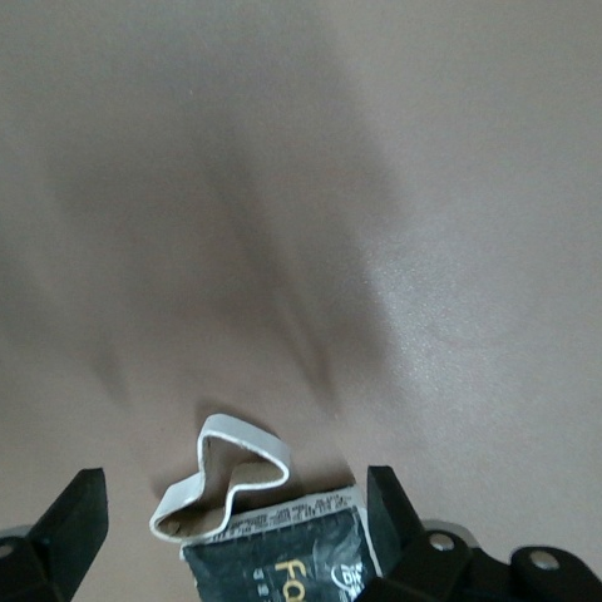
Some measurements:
Is the black printed packet at 279,557 sitting left or right of the fingertips?
A: right B: left
-> A
What's the distance between the gripper's fingertips and the pale curled scrap at 222,470?
A: 69 millimeters B: 45 millimeters C: 30 millimeters
-> B
how far ahead along the gripper direction is the black printed packet at 279,557
Use millimetres.
-> 17 millimeters
